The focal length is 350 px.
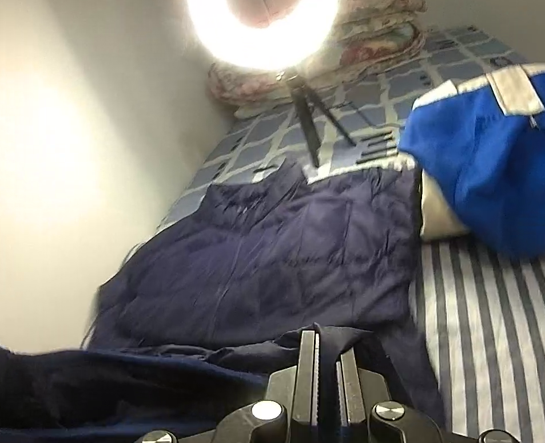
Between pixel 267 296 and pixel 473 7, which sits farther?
pixel 473 7

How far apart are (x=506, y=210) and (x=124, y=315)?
53.2 centimetres

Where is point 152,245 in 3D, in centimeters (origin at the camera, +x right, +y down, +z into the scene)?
(-23.0, 4.3, 65.2)

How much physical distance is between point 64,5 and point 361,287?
3.119 ft

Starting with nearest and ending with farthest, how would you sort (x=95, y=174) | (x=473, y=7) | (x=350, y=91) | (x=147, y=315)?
(x=147, y=315) < (x=95, y=174) < (x=350, y=91) < (x=473, y=7)

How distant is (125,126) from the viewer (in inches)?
33.45

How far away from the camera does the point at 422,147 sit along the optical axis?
14.01 inches

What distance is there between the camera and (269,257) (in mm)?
435

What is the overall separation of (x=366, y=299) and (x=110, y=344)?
1.290 ft

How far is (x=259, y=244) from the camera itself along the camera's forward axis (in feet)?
1.589

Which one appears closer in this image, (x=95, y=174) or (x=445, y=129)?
(x=445, y=129)

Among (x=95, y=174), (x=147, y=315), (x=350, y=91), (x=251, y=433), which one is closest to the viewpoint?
(x=251, y=433)

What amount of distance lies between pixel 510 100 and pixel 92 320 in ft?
2.673

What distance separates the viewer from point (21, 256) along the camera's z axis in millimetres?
552

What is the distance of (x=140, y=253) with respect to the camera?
0.652 meters

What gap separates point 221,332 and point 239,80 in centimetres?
95.4

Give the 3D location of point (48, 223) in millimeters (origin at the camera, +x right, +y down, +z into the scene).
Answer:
(-459, -4, 621)

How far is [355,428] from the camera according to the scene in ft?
0.226

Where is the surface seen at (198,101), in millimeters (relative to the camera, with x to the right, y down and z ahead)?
(-258, -410, 1147)

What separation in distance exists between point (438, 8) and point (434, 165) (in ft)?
4.275

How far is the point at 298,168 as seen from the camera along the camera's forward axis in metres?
0.574

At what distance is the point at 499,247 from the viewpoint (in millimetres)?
271
